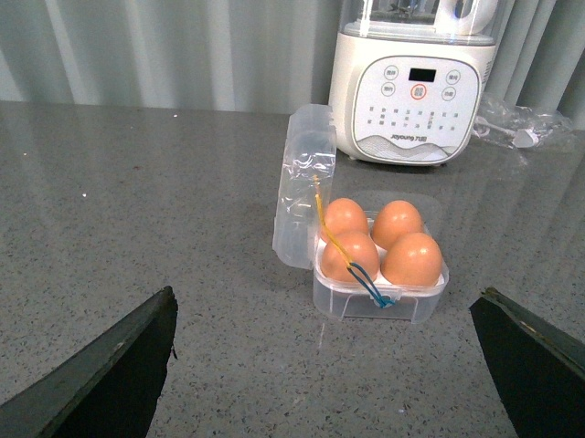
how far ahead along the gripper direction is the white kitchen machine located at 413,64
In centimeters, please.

39.2 cm.

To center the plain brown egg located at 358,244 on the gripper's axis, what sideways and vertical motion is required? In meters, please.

Right: 0.040 m, down: 0.076 m.

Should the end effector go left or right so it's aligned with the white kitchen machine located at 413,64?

Right.

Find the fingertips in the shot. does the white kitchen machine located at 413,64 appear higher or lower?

Higher.

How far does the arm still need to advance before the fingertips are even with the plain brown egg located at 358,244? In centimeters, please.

14.6 cm.

